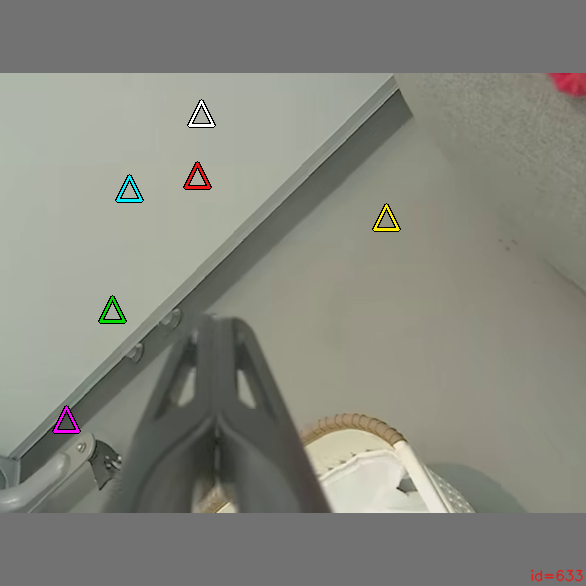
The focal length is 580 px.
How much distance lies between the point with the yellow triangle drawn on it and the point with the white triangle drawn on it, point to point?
Around 25.4 cm.
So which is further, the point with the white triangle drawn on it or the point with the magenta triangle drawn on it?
The point with the magenta triangle drawn on it.
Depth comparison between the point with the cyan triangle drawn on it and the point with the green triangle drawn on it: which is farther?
The point with the green triangle drawn on it.
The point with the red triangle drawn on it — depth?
Around 71.2 cm.
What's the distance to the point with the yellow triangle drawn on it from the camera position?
Around 72.5 cm.
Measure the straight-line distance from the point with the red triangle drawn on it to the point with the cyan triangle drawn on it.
Around 8.6 cm.
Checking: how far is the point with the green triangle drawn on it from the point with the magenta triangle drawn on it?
Around 29.0 cm.
